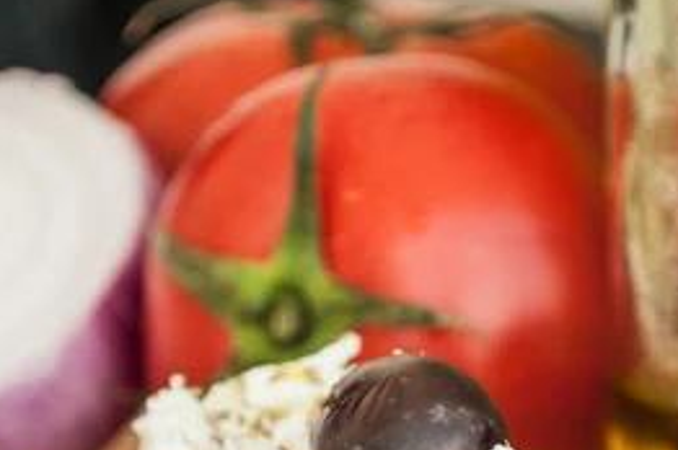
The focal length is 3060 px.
Seen from the camera, the red tomato at [309, 37] lies at a depth of fifty centimetres.
The point at [443, 107] has a depth from the camera of forty-four centimetres.
Comparing the point at [86, 37] with the point at [335, 301], the nearer to the camera is the point at [335, 301].
The image puts the point at [549, 337] at a depth of forty-three centimetres.
In the real scene, the point at [443, 107] and the red tomato at [309, 37] are separated by seven centimetres, point to point.
The actual distance between the point at [549, 337] and the point at [86, 37] is close to eighteen centimetres.
